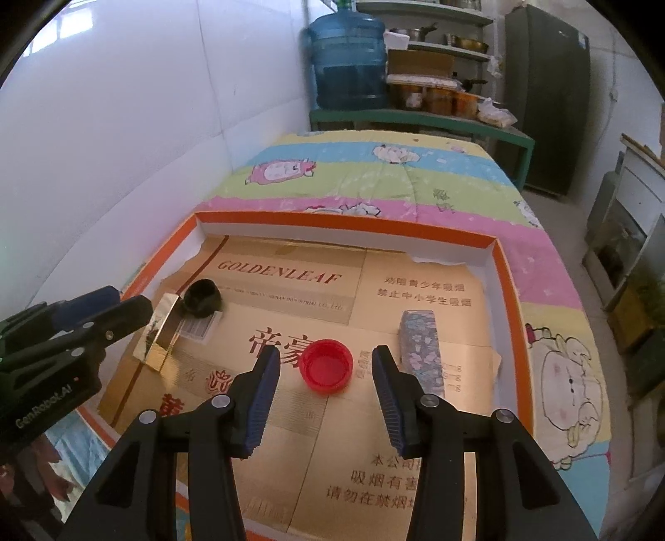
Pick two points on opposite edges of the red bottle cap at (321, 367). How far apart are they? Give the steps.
Real span ≈ 3.0 cm
Opposite edges: (302, 377), (350, 353)
Span in pixels = √((350 − 302)² + (377 − 353)²) = 54 px
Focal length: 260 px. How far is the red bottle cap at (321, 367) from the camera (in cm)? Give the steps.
Distance from the camera = focal length × real span / span in pixels = 260 × 3.0 / 54 = 14.4 cm
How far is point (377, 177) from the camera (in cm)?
33.2
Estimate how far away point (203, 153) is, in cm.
34.1
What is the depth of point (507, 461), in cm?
4.4
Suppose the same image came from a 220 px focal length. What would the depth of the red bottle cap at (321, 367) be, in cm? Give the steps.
Distance from the camera = focal length × real span / span in pixels = 220 × 3.0 / 54 = 12.2 cm
